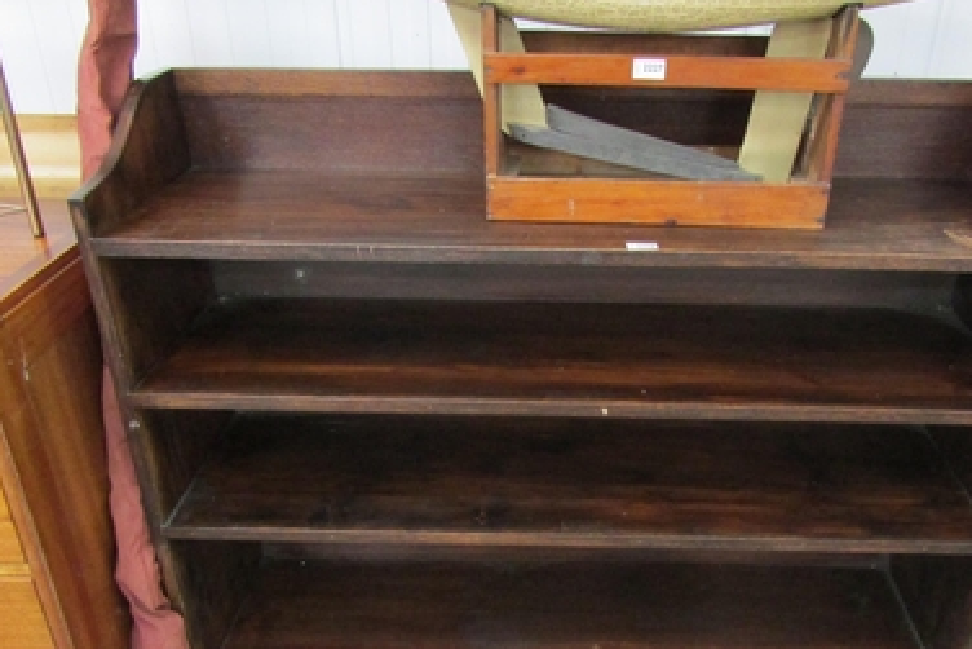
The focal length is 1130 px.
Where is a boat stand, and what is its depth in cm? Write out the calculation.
Pixel: (660, 166)
Opposite edges: (484, 125), (836, 125)
Size in pixels = 836 - 484 = 352 px
Actual size ≈ 40.3 cm
Distance = focal length · actual size / size in pixels = 1130 · 40.3 / 352 = 129.4 cm
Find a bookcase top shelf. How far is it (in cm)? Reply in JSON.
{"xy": [435, 179], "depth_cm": 145.3}
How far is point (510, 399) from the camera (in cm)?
133.7
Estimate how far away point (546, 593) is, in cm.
172.7
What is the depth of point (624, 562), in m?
1.78
